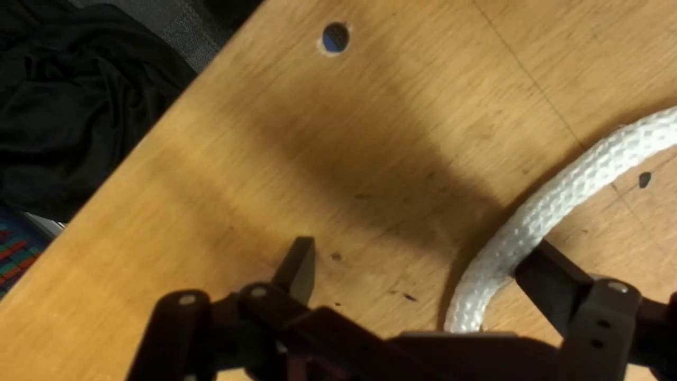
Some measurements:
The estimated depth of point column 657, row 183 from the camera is 153 mm.
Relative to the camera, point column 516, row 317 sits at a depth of 173 mm.
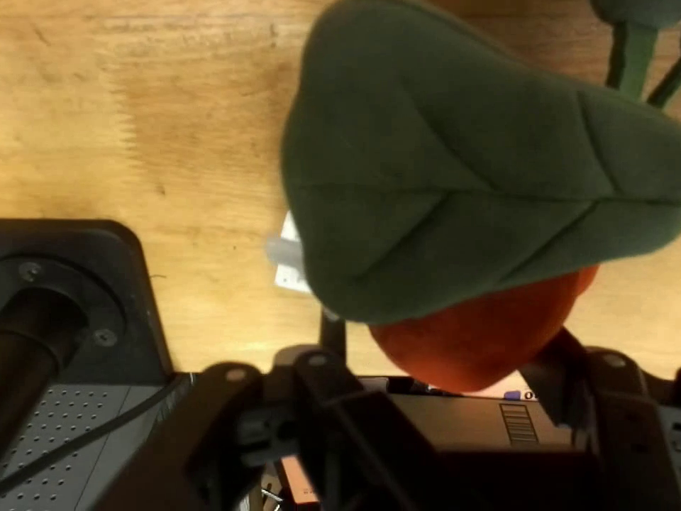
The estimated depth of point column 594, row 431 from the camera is 94 mm.
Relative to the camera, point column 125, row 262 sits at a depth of 196 mm.
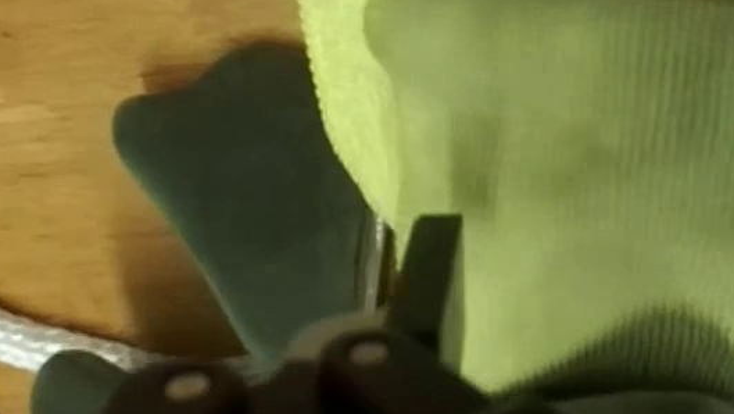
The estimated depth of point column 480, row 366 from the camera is 192 mm.
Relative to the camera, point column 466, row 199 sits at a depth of 184 mm.
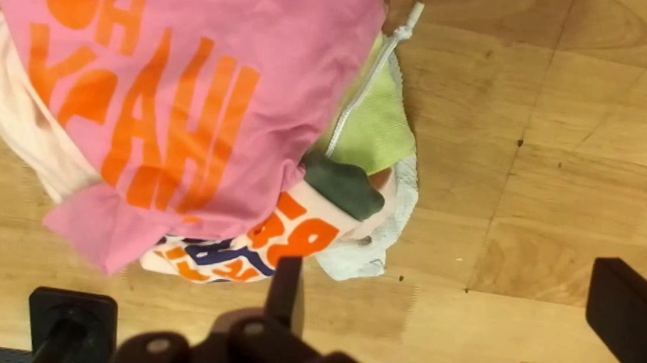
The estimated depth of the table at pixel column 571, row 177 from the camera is 455 mm.
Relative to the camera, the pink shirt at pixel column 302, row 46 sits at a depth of 328 mm.
